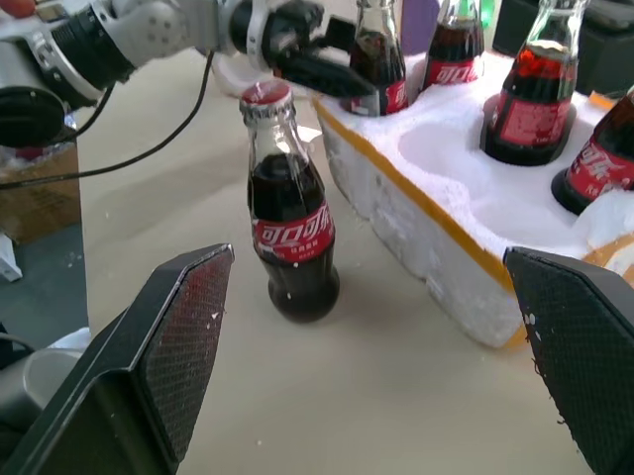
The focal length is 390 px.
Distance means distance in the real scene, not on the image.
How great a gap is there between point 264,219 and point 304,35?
0.166m

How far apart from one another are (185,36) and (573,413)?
0.350 meters

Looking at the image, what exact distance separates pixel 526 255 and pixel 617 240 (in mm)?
176

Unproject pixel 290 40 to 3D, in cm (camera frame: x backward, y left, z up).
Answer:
(-30.2, 1.7, 15.2)

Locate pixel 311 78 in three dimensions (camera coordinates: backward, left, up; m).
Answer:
(-0.306, 0.001, 0.124)

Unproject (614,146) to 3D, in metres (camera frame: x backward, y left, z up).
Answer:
(-0.227, -0.177, 0.052)

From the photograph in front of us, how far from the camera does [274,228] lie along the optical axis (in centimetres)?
23.8

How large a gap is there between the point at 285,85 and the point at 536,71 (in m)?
0.172

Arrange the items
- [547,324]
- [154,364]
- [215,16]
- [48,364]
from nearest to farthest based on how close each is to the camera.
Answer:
[154,364], [547,324], [215,16], [48,364]

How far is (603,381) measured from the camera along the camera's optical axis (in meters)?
0.065

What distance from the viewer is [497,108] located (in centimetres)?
29.6

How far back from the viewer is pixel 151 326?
0.063 m

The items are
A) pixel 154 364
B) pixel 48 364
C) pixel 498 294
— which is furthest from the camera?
pixel 48 364

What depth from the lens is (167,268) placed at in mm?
80

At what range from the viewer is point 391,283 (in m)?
0.327

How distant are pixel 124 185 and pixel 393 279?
331 millimetres

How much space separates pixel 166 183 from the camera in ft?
1.484

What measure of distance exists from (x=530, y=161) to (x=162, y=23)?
30.3 cm

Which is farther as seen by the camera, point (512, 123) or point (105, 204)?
point (105, 204)

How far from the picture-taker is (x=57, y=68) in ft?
1.029

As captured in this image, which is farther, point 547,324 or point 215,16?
point 215,16

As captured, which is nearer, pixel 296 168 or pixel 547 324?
pixel 547 324

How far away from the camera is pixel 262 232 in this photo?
0.800 feet
